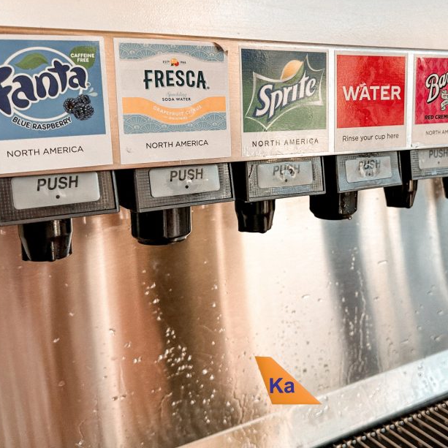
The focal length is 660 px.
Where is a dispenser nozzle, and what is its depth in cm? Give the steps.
Pixel: (45, 240)
Edges: (22, 244), (71, 234)
Size in pixels = sqrt((71 - 22)^2 + (244 - 234)^2) = 50 px
Physical size ≈ 3.4 cm
Depth = focal length * physical size / size in pixels = 660 * 3.4 / 50 = 44.9 cm
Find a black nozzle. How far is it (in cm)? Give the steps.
Pixel: (161, 226)
Edges: (131, 229), (190, 222)
Size in pixels = sqrt((190 - 131)^2 + (229 - 222)^2) = 59 px
Physical size ≈ 4.3 cm
Depth = focal length * physical size / size in pixels = 660 * 4.3 / 59 = 48.1 cm
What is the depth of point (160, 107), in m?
0.420
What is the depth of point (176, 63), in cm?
42.2
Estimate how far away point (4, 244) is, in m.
0.531
